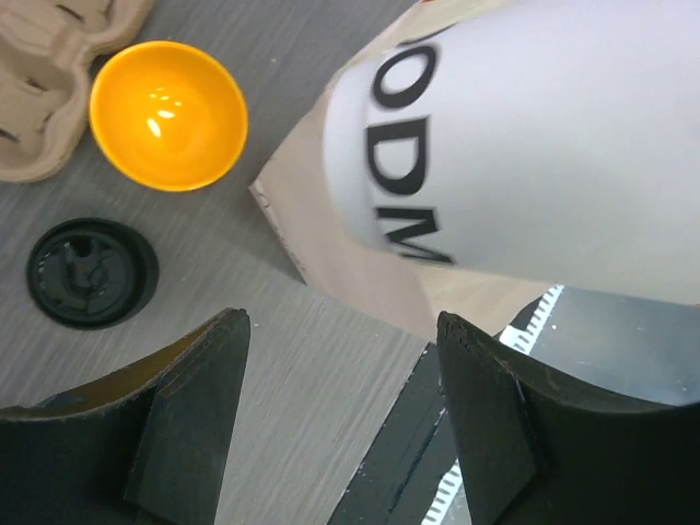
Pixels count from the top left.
hey, quick one: which side does the black lid need to scoot toward to be centred horizontally in the picture? Answer: Right.
i want the cardboard cup carrier at pixel <51, 38> where the black lid at pixel <93, 272> is. how far left/right, up/down and forward/back in camera terms? A rough figure will do. Answer: 0.01 m right, then 0.16 m down, then 0.03 m forward.
